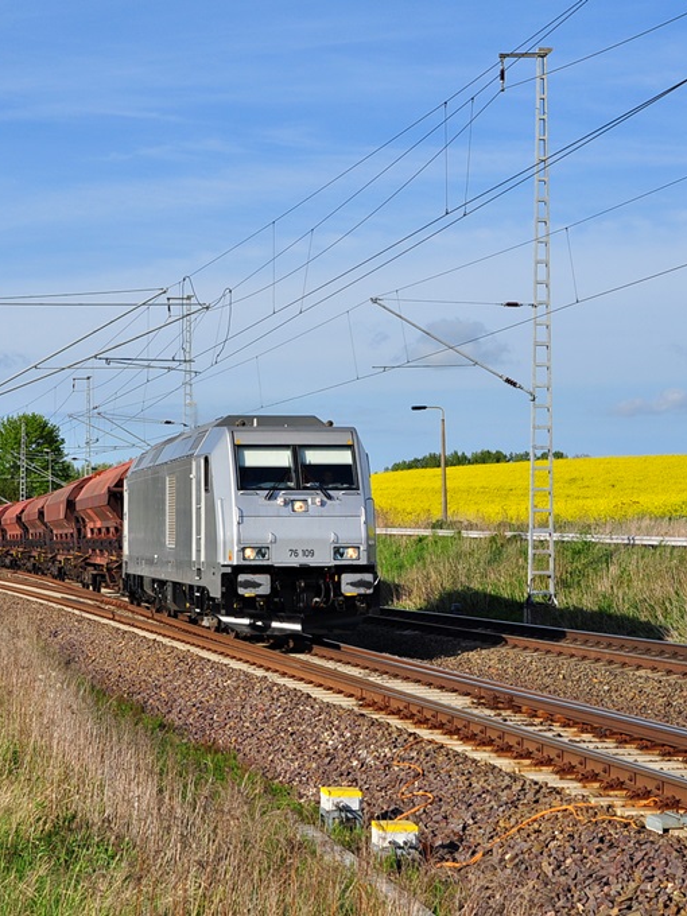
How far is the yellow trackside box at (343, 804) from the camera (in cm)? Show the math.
Opposite edges: (319, 807), (362, 807)
Actual span: about 29.8 cm
Span in the image = 362 - 319 = 43 px
Focal length: about 1310 px
Distance = focal length * actual span / span in the image = 1310 * 29.8 / 43 = 907.9 cm
